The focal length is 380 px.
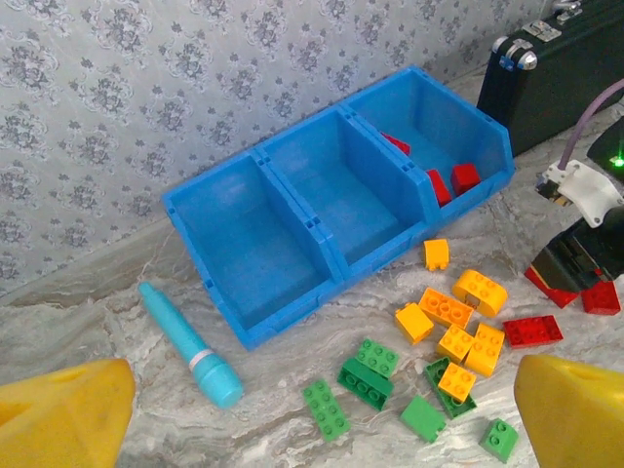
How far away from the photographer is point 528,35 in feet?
1.550

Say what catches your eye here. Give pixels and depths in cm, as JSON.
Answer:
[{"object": "blue tray", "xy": [307, 226], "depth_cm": 48.6}]

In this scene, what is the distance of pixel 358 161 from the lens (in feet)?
2.030

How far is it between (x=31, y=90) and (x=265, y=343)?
42.5 centimetres

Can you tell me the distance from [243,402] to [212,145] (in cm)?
39.6

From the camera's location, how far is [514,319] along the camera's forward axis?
1.641ft

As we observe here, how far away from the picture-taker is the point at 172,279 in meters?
0.598

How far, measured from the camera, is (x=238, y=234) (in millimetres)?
622

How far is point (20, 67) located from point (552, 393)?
56.6 cm

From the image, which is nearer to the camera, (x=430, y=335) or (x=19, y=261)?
(x=430, y=335)

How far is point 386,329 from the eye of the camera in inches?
20.26

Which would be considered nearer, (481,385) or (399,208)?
(481,385)

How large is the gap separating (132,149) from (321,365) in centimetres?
41.4

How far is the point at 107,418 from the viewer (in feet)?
0.276

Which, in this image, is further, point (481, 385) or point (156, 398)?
point (156, 398)

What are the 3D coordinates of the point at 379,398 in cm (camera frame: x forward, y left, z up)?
(45.4, -7.5, -19.5)

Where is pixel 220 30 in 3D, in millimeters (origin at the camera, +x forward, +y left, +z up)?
(506, 128, 272)

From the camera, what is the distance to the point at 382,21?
2.023 feet
